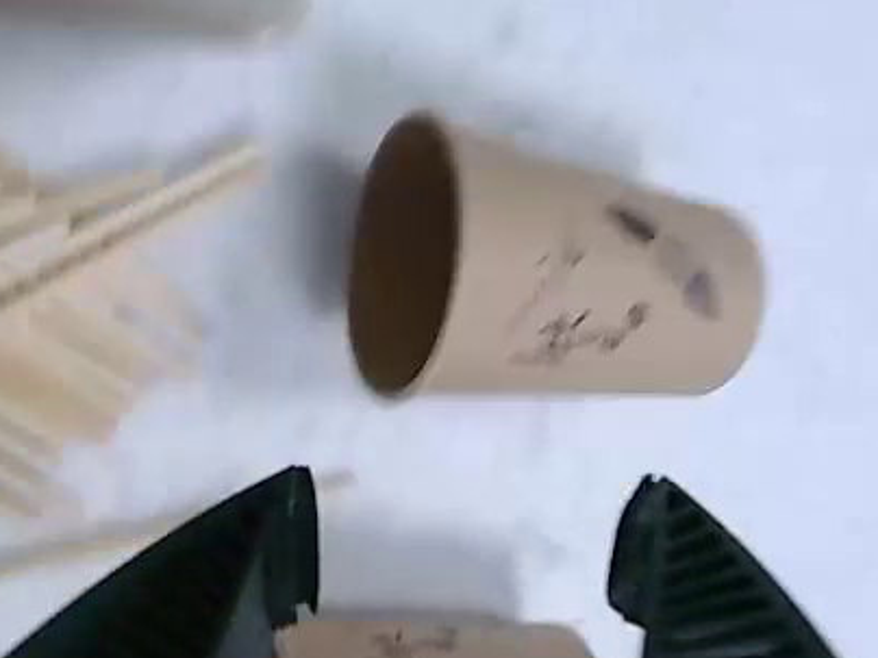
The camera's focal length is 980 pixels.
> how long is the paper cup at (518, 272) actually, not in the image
9.9 centimetres
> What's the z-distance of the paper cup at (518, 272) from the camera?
20.5 centimetres
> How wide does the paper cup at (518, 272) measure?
5.2 centimetres
